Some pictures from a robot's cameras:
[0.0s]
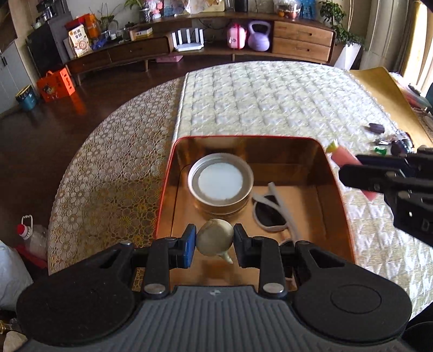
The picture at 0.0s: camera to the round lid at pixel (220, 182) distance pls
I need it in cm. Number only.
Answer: 23.9
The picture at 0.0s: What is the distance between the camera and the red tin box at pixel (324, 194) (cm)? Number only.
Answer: 22.0
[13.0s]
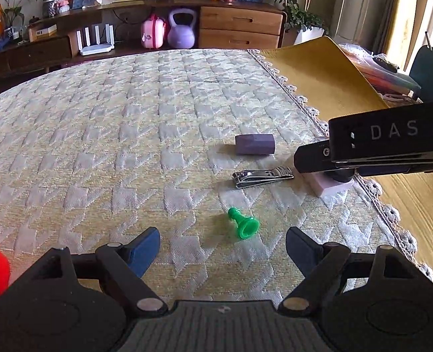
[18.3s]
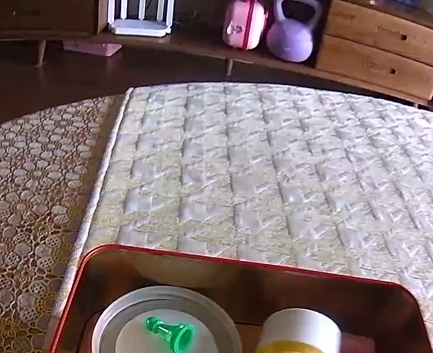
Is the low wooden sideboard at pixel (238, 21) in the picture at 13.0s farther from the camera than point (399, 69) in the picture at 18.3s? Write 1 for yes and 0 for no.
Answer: 0
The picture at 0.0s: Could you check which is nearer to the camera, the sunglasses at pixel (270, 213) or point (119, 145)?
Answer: sunglasses at pixel (270, 213)
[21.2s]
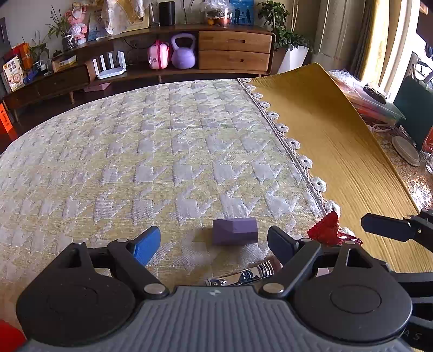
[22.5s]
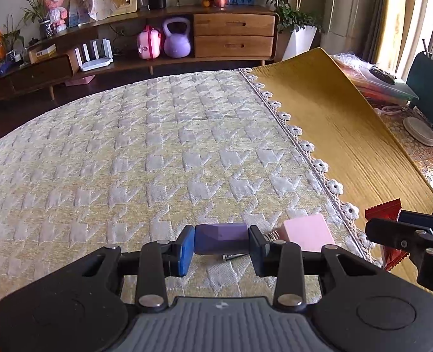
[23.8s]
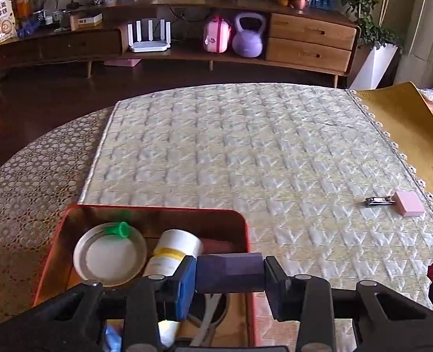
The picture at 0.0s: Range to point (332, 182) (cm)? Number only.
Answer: 19.8
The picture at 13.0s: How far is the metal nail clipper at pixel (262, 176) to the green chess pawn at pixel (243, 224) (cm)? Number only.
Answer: 5.5
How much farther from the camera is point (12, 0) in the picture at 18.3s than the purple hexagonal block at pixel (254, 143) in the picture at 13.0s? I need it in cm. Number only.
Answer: 132.1
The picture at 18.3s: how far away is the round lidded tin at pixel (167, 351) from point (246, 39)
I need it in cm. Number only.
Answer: 154.5
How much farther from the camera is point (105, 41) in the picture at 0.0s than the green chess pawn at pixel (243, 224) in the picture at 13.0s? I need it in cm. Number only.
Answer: 122.6
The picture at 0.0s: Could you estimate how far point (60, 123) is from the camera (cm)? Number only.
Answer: 129.8
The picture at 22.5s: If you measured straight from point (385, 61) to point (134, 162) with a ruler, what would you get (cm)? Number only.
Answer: 157.5
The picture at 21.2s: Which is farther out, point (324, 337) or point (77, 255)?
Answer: point (77, 255)
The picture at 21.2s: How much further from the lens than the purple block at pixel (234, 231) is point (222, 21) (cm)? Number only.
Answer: 93.2
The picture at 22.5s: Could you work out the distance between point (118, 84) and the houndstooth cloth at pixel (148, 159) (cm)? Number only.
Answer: 144.8
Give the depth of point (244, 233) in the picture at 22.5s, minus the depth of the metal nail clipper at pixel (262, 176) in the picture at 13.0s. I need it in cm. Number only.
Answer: -7.3
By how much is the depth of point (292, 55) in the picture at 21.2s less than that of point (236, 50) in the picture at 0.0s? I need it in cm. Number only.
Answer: 22.8
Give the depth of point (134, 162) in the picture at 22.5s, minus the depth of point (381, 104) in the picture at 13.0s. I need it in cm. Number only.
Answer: -8.0
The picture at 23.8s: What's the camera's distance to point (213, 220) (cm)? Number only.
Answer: 29.1
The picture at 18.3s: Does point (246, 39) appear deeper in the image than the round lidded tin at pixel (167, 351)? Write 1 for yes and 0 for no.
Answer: 1
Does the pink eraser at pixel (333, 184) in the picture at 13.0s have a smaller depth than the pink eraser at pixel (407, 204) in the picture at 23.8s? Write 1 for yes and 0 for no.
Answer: 1
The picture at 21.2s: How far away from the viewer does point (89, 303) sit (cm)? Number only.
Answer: 4.5
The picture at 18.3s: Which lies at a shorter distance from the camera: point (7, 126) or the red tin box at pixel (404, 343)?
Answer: red tin box at pixel (404, 343)
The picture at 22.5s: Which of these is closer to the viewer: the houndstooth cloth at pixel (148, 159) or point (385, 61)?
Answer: houndstooth cloth at pixel (148, 159)
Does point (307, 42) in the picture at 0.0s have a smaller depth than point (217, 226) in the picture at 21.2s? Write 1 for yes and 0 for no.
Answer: 0
